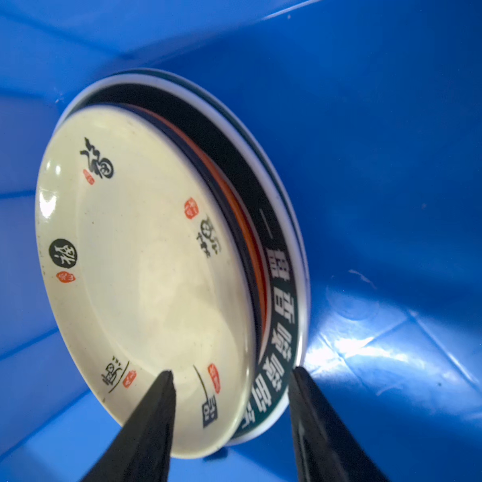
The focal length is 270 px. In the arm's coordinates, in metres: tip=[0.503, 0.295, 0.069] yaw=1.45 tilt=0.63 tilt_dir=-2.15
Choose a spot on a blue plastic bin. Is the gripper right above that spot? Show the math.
Blue plastic bin: at (436, 121)
Where the gripper would land: (234, 378)
Offset right in the picture ≈ 0.051 m
Offset up in the picture ≈ 0.083 m
Picture right, in the arm's axes = (cos(yaw), sin(yaw)) = (cos(1.45), sin(1.45)) = (0.121, 0.993)
Picture up, in the arm's axes = (-sin(yaw), cos(yaw)) = (-0.993, 0.121)
Move = offset right · picture right + offset up · picture up = 0.051 · (0.121, 0.993) + 0.083 · (-0.993, 0.121) = (-0.076, 0.061) m
Target = tip + move = (0.503, 0.295) + (-0.076, 0.061) = (0.427, 0.356) m
Length of the move = √((-0.076)² + 0.061²) = 0.097 m
Lined up (within 0.02 m)? 0.097 ≥ 0.02, so no
